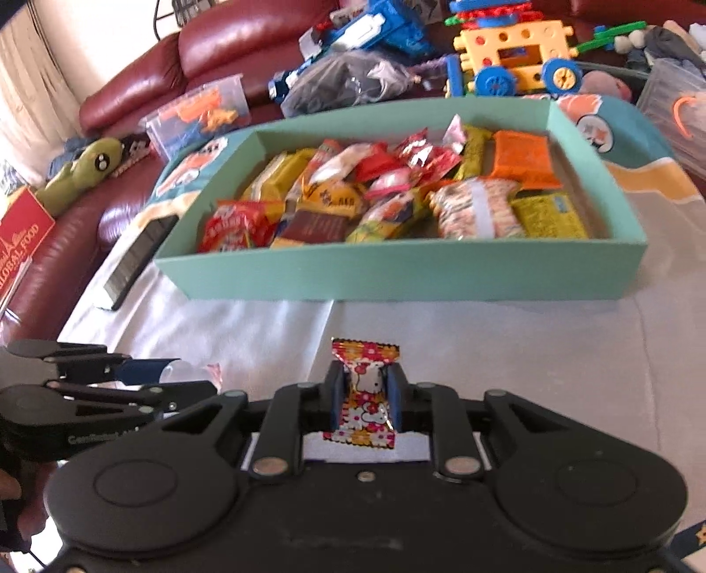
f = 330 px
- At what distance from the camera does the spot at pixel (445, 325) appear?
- approximately 213 mm
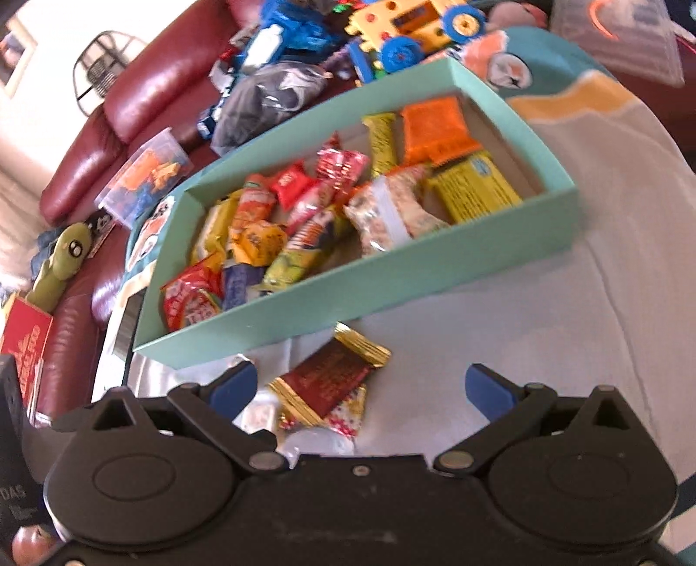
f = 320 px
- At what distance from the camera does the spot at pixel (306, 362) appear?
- approximately 217 mm
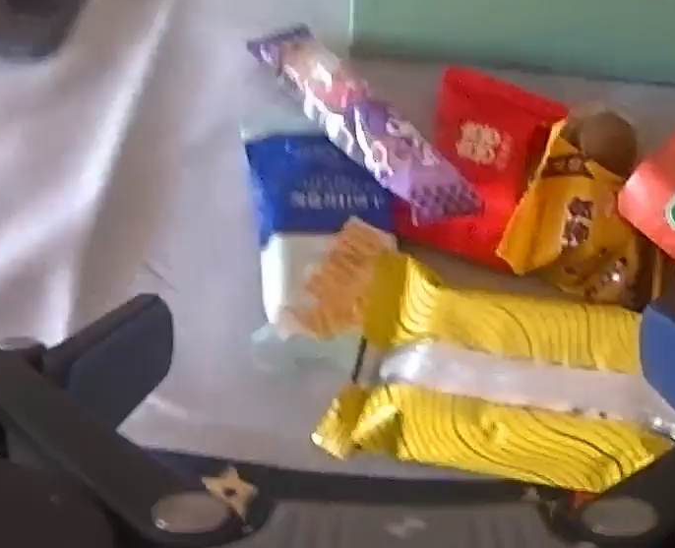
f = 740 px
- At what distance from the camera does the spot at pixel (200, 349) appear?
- approximately 236 mm
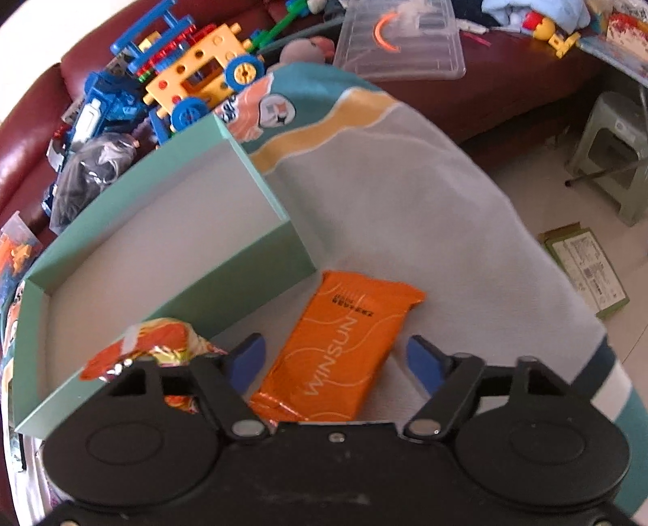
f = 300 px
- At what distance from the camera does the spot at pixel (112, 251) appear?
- approximately 301 mm
